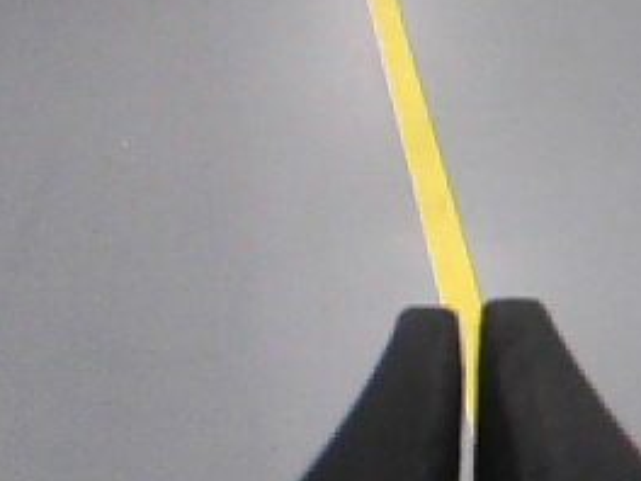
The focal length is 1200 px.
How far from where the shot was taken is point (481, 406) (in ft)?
0.339

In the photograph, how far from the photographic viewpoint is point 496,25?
2034 millimetres

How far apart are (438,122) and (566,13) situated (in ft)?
1.511

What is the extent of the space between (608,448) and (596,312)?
1503 millimetres

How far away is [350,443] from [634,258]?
5.264 ft

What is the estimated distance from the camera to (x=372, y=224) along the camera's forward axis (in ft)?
5.299

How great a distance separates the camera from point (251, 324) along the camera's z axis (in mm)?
1458

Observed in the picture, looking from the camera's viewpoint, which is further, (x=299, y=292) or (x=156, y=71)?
(x=156, y=71)

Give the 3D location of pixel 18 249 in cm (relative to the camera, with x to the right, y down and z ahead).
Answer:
(-35.3, 0.6, 149.6)

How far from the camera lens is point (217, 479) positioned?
1.299 m

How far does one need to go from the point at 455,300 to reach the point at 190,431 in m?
0.381

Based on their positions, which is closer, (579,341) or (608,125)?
(579,341)

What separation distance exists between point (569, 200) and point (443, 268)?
260mm

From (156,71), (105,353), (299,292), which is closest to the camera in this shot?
(105,353)

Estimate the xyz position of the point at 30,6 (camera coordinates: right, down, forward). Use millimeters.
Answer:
(-436, -356, 1856)

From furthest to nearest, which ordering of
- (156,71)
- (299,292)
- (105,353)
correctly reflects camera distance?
(156,71) → (299,292) → (105,353)

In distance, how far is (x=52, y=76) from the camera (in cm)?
174.2

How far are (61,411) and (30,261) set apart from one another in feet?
0.734

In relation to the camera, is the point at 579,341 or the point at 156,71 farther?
the point at 156,71

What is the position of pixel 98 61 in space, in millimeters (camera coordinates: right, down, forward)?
(-321, -261, 1782)

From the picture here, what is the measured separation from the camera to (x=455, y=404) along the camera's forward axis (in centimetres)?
9.6

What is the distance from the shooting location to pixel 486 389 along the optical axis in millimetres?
103

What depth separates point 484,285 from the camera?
1559 mm
